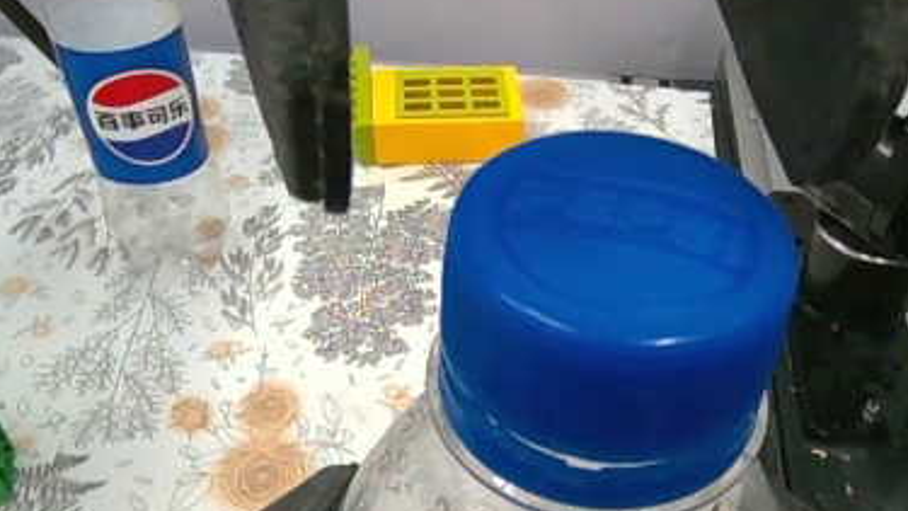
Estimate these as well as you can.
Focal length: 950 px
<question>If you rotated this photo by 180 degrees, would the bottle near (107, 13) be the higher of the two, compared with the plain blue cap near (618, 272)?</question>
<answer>No</answer>
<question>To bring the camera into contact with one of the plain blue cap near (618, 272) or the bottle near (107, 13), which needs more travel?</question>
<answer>The bottle</answer>
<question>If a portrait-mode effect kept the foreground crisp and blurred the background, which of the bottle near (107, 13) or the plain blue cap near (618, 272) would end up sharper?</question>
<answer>The plain blue cap</answer>
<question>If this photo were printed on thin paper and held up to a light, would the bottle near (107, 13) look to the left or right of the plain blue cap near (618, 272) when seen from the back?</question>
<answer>Right</answer>
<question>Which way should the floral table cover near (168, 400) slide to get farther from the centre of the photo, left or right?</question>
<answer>Left</answer>
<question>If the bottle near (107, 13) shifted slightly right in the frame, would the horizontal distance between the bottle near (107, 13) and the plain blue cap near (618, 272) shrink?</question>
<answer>Yes</answer>
